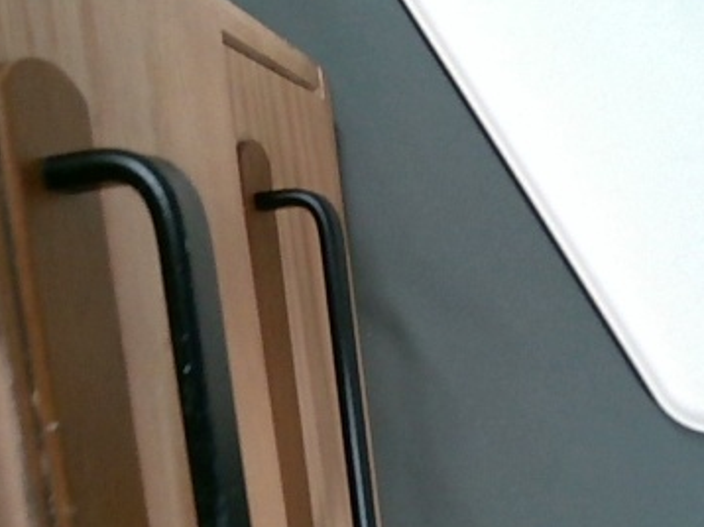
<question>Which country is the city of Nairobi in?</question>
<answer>Kenya</answer>
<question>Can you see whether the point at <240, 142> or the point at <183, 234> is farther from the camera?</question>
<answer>the point at <240, 142></answer>
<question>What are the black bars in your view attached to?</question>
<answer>They are attached to the light brown wooden surfaces on the left.</answer>
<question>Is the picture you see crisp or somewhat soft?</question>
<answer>Somewhat soft and grainy</answer>
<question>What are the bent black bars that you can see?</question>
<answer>They look like handles.</answer>
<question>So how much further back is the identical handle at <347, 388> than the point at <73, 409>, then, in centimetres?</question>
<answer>15 centimeters</answer>
